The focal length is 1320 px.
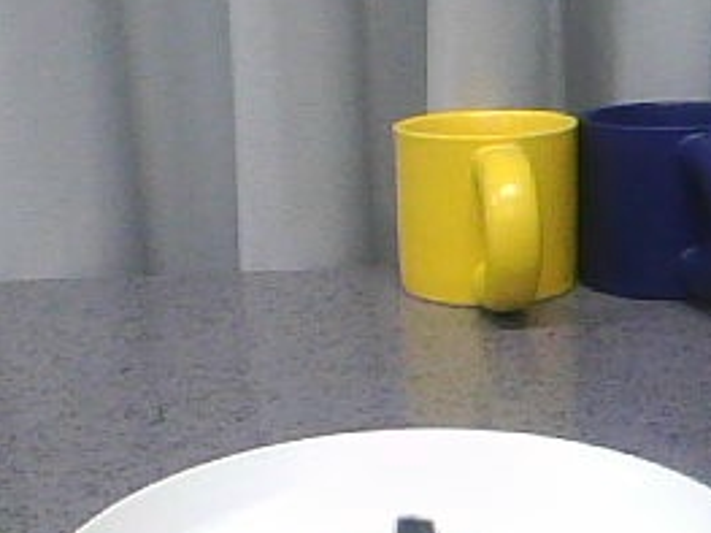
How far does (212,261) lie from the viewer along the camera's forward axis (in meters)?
0.738

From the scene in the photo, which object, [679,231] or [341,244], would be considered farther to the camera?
[341,244]

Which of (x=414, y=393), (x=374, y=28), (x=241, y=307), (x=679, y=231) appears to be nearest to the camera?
(x=414, y=393)

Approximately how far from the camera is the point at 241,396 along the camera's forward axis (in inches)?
20.41

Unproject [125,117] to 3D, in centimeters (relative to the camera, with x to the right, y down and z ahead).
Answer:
(-12.3, -7.9, 71.9)

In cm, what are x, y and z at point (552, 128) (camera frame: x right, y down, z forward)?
(9.0, -6.3, 60.9)

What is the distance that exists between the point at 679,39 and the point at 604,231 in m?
0.118

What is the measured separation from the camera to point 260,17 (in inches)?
26.76

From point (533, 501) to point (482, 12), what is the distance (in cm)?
34.9

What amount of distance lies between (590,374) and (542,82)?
8.71 inches

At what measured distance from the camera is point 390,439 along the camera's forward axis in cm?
41.5

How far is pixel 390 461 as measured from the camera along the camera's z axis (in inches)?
16.20

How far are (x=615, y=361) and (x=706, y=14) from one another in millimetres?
223

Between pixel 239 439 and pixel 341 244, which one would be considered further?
pixel 341 244

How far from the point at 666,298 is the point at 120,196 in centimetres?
29.7

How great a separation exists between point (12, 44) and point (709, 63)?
1.166 feet

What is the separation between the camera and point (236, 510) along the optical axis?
39.3cm

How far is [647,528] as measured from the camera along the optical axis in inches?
14.26

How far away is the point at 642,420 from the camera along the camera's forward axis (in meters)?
0.468

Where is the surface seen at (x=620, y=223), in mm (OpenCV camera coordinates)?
(123, -20, 616)

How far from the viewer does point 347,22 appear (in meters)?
0.692

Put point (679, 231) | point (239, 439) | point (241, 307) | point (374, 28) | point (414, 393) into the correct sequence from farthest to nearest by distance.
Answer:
point (374, 28), point (241, 307), point (679, 231), point (414, 393), point (239, 439)

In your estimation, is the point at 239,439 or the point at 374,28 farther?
the point at 374,28
